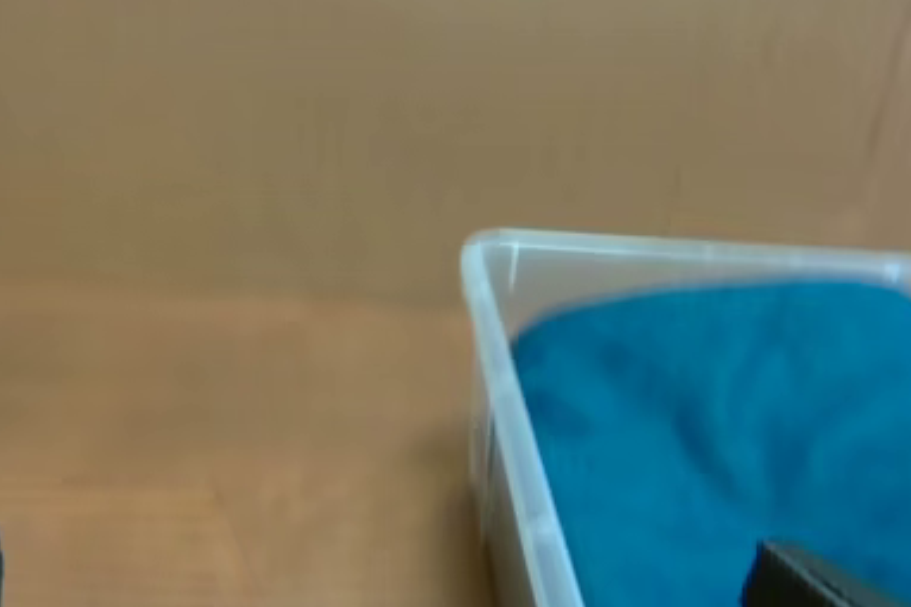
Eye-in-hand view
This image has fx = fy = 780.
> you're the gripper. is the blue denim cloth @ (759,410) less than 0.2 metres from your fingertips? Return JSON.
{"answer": false}
